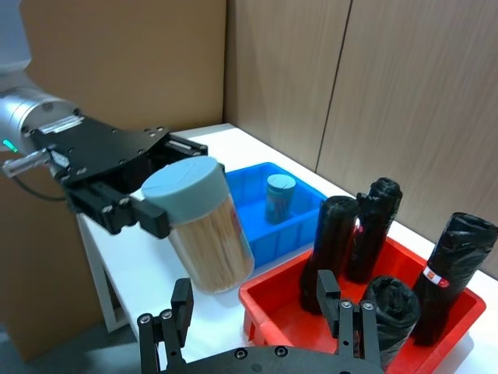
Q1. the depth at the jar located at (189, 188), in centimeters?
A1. Approximately 17 centimeters

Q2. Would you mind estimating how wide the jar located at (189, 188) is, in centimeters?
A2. Approximately 4 centimeters

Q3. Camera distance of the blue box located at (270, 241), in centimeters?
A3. Approximately 45 centimeters

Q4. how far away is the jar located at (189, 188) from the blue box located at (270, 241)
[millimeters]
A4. Approximately 300 millimeters

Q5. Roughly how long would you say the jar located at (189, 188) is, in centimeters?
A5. Approximately 9 centimeters

